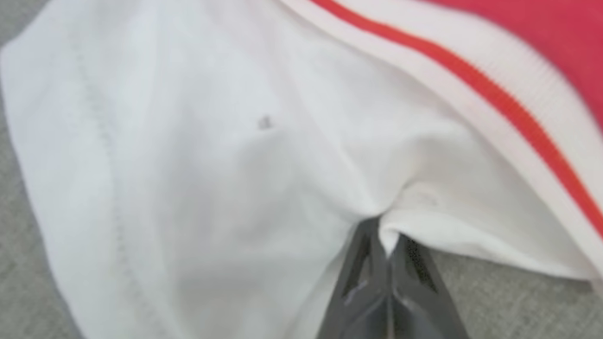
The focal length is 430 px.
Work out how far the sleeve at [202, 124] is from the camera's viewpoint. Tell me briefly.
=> I'd estimate 0.108 m.
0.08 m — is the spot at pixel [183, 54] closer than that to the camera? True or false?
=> False.
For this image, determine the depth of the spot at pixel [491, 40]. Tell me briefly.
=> It's roughly 0.093 m from the lens.
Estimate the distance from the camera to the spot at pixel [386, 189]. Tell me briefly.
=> About 0.099 m from the camera.
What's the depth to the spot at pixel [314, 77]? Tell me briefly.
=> The camera is 0.109 m from the spot at pixel [314, 77].
